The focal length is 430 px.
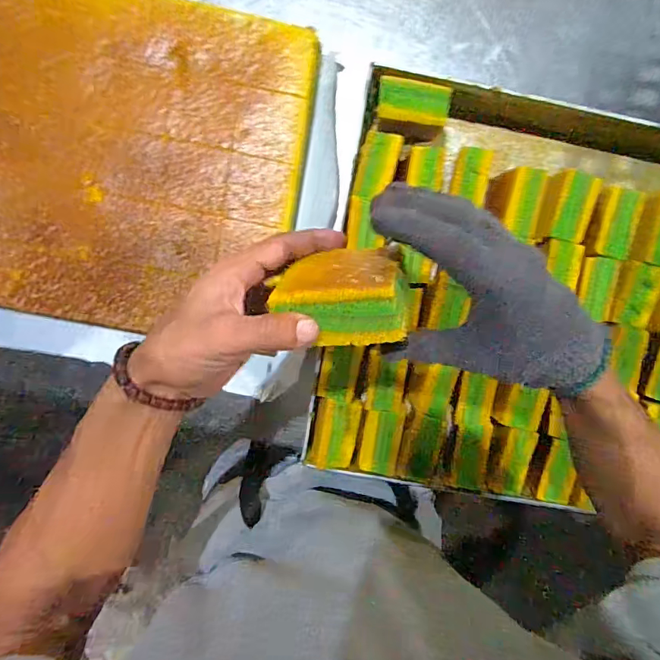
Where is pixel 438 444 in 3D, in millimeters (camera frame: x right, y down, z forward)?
(128, 133, 484)

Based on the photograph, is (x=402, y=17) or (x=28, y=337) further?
(x=28, y=337)

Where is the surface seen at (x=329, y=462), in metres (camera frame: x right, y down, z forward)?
(0.004, 0.151, 0.491)

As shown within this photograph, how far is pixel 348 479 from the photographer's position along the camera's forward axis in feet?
1.707

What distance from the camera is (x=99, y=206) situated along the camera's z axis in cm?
51.7

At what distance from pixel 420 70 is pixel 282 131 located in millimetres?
181

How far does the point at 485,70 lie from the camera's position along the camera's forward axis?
504 millimetres

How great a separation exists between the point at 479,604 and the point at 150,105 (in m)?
0.568

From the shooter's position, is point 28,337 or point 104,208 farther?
point 28,337

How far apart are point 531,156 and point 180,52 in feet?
1.369

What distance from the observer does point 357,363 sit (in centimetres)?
48.0

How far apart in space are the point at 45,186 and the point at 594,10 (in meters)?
0.654

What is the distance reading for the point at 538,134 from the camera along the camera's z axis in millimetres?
524

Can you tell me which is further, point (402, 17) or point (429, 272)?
point (402, 17)

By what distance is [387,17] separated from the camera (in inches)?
19.93

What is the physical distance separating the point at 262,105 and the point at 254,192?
0.094 meters

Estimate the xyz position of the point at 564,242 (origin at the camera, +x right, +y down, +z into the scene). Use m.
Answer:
(0.259, -0.095, 0.451)

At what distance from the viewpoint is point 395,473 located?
493 mm

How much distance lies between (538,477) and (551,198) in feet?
1.041

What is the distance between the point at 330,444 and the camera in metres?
0.487

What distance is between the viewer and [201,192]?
50.6 centimetres
